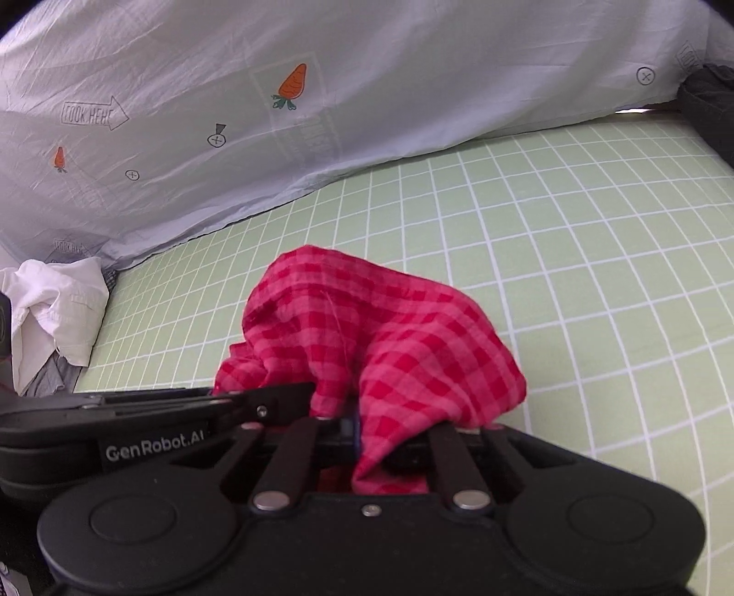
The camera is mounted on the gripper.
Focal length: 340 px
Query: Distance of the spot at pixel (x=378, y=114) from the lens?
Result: That's 14 inches.
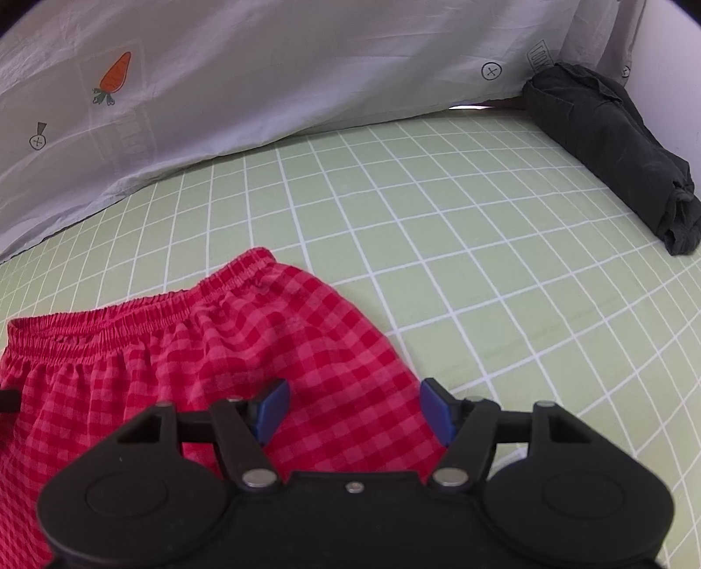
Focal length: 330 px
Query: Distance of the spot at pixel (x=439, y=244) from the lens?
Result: That's 9 inches.
